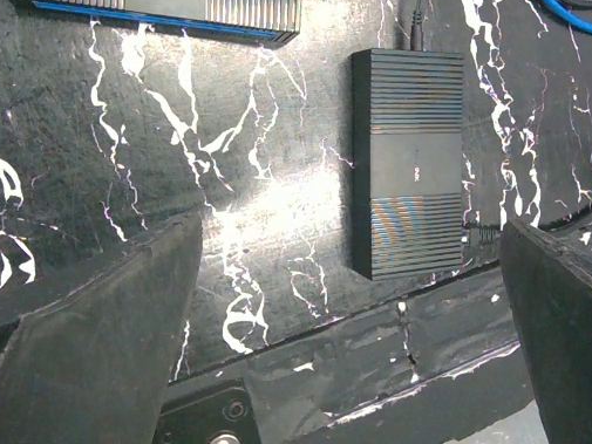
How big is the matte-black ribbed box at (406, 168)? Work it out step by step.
Actual size ≈ 13.6 cm
Edge pixels: (406, 50), (406, 274)
Apparent size = 274 - 50 = 224 px
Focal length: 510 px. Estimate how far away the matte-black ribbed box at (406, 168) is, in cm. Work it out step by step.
Depth = focal length * actual size / apparent size = 510 * 13.6 / 224 = 31.0 cm
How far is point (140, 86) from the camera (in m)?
0.273
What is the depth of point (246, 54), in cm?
29.3
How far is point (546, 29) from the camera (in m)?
0.376
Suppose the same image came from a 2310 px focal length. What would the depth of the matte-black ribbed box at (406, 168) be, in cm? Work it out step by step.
Depth = focal length * actual size / apparent size = 2310 * 13.6 / 224 = 140.2 cm
